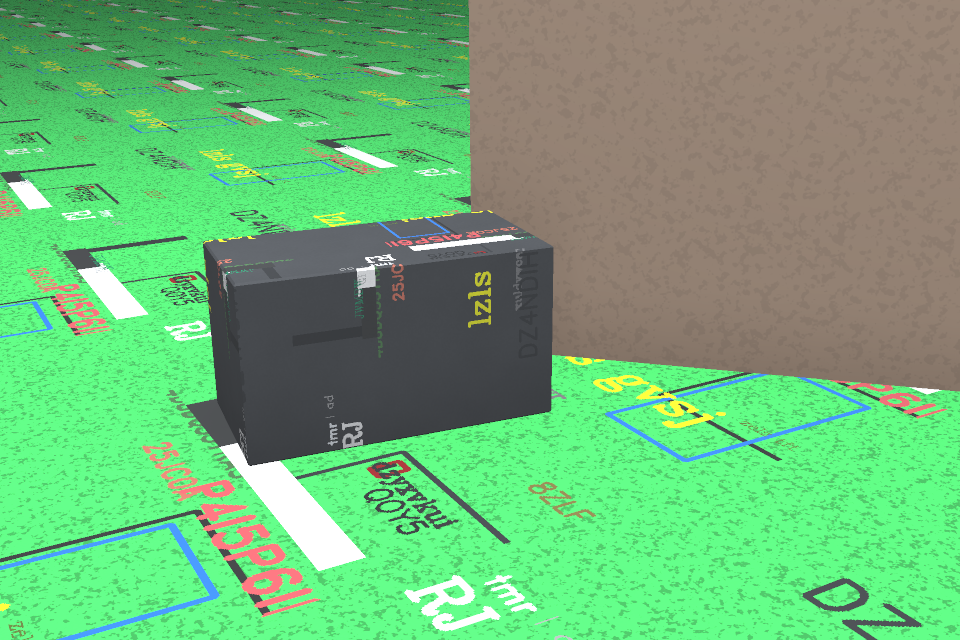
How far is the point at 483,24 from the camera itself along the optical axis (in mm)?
488

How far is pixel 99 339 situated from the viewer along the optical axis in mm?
554

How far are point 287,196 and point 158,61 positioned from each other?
0.962m

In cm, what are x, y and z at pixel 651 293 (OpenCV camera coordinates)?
(7.7, -1.2, 50.7)

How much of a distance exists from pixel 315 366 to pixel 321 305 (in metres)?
0.024

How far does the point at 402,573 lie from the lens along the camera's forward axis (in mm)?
352

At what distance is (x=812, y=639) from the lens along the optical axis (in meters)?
0.318

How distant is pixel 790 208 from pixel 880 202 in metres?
0.036

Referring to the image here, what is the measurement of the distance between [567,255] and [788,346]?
0.106 metres

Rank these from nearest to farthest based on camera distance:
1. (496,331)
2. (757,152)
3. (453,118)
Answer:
(496,331) → (757,152) → (453,118)

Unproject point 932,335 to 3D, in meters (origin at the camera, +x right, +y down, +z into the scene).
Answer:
(0.193, 0.007, 0.480)

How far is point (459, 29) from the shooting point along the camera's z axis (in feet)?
7.125

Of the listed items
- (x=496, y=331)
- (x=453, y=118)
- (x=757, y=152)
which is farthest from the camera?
(x=453, y=118)

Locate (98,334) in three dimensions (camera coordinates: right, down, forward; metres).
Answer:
(-0.190, 0.007, 0.561)

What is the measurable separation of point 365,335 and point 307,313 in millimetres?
25

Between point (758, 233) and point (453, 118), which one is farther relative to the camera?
point (453, 118)

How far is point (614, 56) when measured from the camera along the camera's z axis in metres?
0.478

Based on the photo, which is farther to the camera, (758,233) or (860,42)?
(758,233)

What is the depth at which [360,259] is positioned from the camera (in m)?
0.427

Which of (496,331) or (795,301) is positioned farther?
(795,301)

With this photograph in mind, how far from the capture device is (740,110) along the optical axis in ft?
1.546

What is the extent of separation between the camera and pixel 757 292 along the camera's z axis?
0.494 m

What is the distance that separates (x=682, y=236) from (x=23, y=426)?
288 mm
